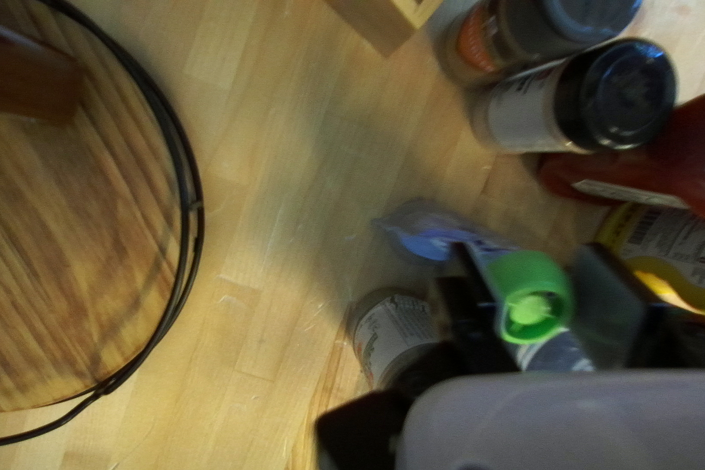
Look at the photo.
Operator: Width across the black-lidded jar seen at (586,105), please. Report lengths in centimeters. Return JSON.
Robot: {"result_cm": 4.2}
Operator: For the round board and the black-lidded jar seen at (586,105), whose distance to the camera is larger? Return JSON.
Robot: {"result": "round board"}
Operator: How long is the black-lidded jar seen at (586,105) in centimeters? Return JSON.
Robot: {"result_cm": 10.1}
